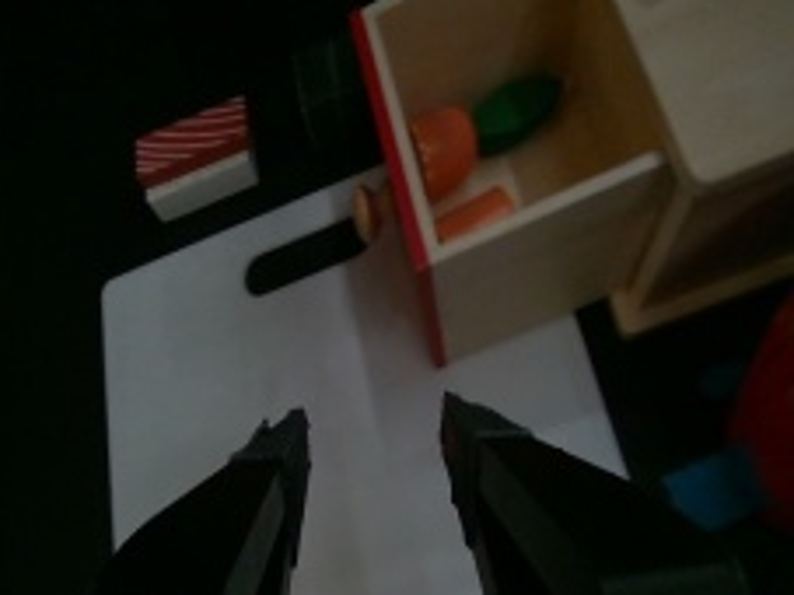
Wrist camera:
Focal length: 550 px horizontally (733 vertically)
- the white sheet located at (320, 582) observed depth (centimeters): 29
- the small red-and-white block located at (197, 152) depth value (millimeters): 349
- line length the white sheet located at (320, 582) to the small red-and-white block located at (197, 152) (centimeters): 21
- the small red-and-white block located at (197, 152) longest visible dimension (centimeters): 8
